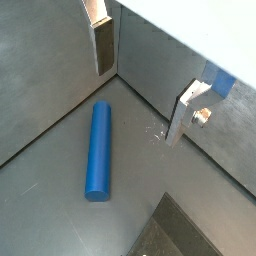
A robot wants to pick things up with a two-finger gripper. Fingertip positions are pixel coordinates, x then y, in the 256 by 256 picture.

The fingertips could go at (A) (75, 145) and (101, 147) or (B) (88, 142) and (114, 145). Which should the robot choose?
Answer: B

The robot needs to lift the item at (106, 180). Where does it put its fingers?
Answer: [[85, 150], [116, 150]]

